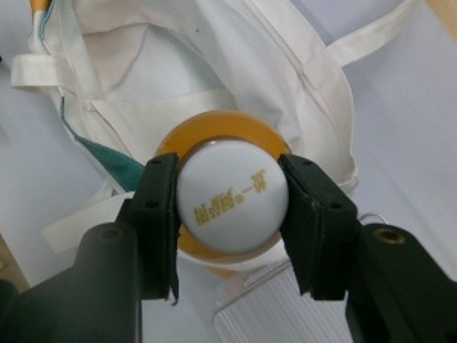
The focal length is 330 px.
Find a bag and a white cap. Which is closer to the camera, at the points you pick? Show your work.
Bag: at (159, 48), depth ≈ 33.9 cm
White cap: at (231, 186), depth ≈ 8.8 cm
Depths: 8.8 < 33.9
Closer to the camera: white cap
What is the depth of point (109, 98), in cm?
31.5
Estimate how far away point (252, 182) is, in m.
0.088
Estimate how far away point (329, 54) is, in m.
0.282
